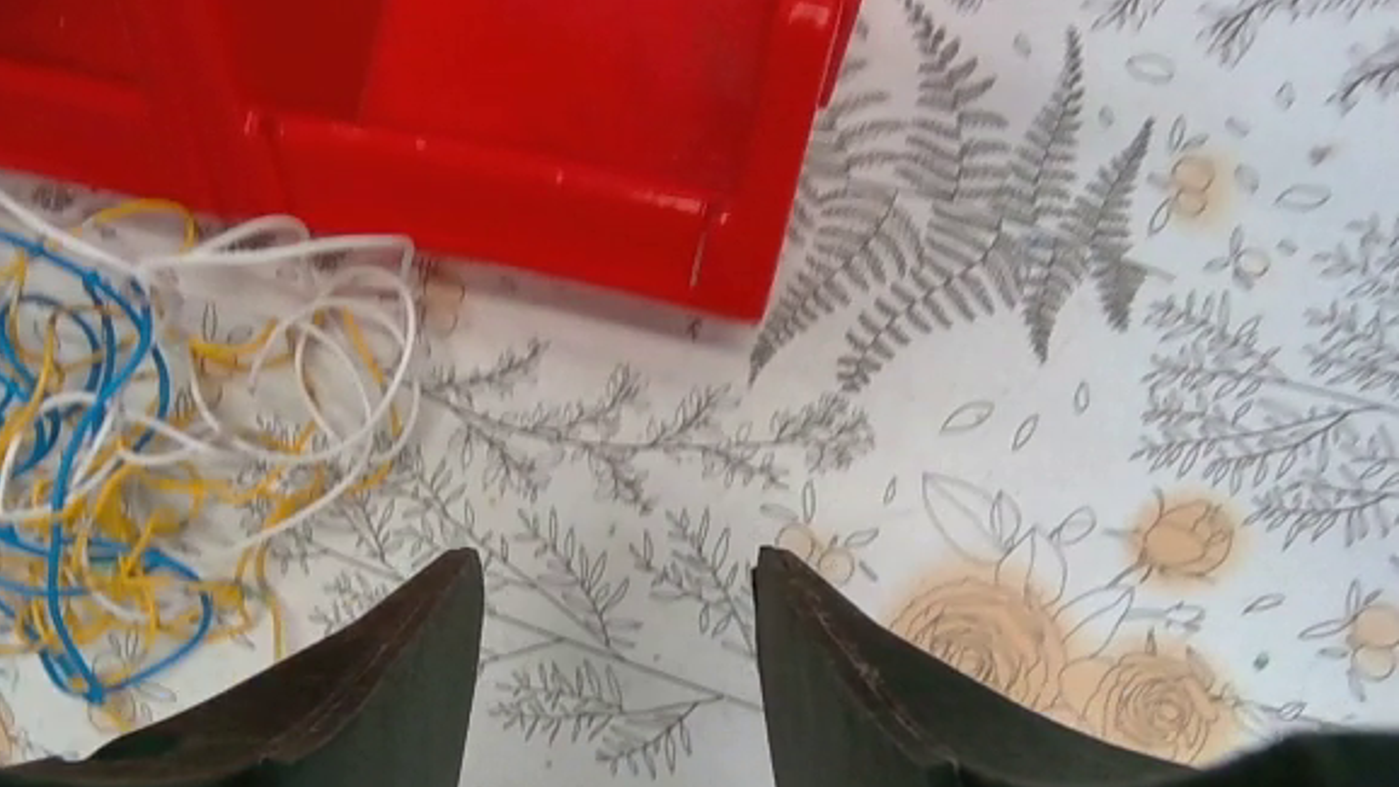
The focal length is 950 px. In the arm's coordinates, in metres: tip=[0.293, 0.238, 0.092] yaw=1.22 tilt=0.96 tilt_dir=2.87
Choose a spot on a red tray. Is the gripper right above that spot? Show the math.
Red tray: pixel (557, 66)
Where the gripper would land: (658, 559)
Gap right in the image ~ -0.025 m
Gap up in the image ~ 0.120 m
Image right, in the arm's axes = (cos(yaw), sin(yaw)) = (cos(1.22), sin(1.22)) = (0.344, 0.939)
Image up, in the arm's axes = (-sin(yaw), cos(yaw)) = (-0.939, 0.344)
Move = gap right * image right + gap up * image up = -0.025 * (0.344, 0.939) + 0.120 * (-0.939, 0.344) = (-0.121, 0.018) m
Target = tip + move = (0.293, 0.238) + (-0.121, 0.018) = (0.172, 0.256) m
Distance to move = sqrt((-0.121)**2 + 0.018**2) = 0.122 m
Lined up (within 0.02 m)? 0.122 >= 0.02, so no
